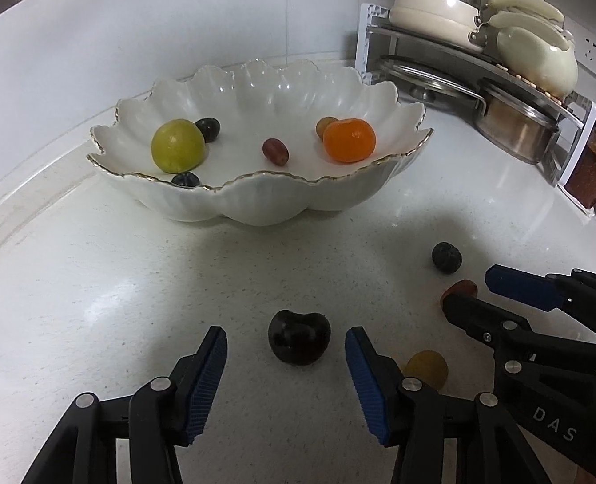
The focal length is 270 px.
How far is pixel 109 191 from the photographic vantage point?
22.2cm

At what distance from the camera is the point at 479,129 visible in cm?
36.5

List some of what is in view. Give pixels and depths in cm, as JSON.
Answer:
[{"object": "dark round cherry", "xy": [299, 336], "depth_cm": 11.7}, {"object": "table", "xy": [67, 298], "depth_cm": 14.2}, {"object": "scalloped white ceramic bowl", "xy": [262, 192], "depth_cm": 12.0}]

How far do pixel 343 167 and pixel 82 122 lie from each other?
288mm

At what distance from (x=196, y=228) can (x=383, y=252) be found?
13.3 cm

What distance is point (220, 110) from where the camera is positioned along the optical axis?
29.0 cm

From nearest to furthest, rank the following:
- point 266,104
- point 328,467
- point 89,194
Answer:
point 328,467 < point 89,194 < point 266,104

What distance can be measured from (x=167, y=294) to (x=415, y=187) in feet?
0.721

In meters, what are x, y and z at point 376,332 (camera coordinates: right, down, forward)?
(0.044, 0.049, 0.141)

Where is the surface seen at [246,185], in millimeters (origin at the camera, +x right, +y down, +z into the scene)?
(-22, -24, 114)

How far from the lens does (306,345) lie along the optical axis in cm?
11.6

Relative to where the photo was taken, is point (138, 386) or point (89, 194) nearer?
point (138, 386)

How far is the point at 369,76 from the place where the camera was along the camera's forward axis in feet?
1.410

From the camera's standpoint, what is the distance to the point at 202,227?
189 mm

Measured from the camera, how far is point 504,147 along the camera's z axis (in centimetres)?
33.2

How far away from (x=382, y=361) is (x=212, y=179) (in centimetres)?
18.9

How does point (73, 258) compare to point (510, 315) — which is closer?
point (510, 315)

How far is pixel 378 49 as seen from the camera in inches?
16.06
